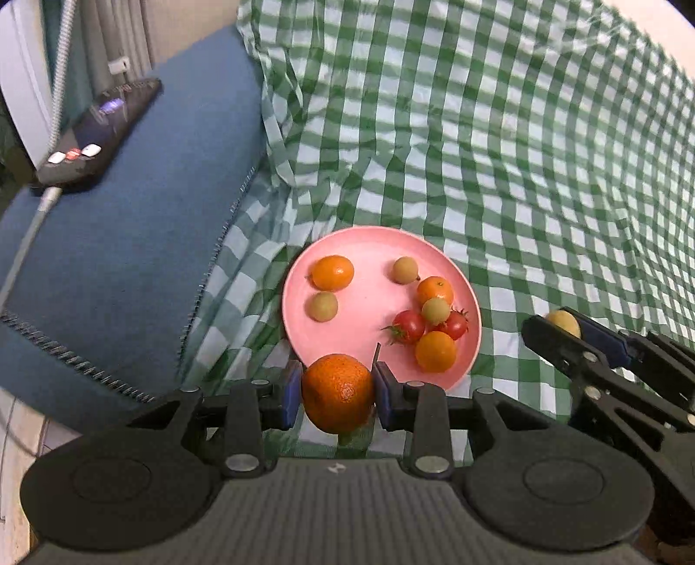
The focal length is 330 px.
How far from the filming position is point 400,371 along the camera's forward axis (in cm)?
28.9

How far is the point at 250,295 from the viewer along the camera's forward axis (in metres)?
0.282

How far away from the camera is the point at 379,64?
1.500ft

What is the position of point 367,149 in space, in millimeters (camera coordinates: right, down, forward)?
(44, -211, 454)

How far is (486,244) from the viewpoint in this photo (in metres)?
0.400

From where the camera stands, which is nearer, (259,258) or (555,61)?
(259,258)

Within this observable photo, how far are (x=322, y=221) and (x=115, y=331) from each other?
0.853 ft

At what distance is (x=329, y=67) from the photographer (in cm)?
44.6

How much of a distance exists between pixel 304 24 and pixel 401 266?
42.5 cm

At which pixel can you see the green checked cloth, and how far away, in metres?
(500, 152), 0.509 metres

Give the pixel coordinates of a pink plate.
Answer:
(365, 261)

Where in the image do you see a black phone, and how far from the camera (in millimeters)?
[96,135], 182 millimeters

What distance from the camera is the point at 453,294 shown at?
320mm

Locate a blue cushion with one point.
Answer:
(130, 244)

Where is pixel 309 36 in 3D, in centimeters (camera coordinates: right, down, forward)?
(-4.8, -40.9, 40.1)

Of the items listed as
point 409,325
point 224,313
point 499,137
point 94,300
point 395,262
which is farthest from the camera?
point 499,137

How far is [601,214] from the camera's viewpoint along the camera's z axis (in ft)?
1.531

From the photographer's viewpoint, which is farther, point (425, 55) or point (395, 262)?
point (425, 55)

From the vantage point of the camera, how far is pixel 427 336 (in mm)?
284

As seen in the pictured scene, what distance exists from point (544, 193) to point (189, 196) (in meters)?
0.553

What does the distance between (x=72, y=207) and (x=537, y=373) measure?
0.450m
